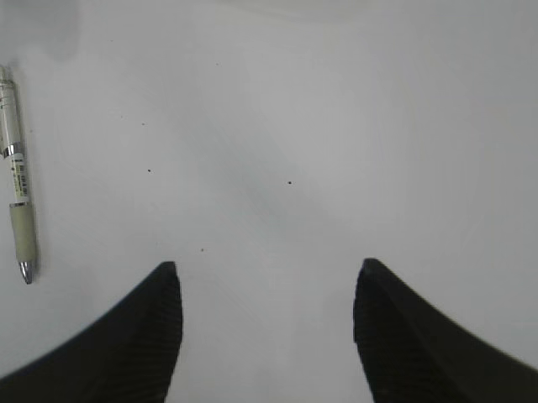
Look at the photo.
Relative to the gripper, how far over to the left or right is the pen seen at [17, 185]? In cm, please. left by 16.5
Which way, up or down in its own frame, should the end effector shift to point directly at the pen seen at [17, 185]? down
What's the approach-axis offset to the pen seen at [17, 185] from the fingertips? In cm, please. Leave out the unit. 16.0
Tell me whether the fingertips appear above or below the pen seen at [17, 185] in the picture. below
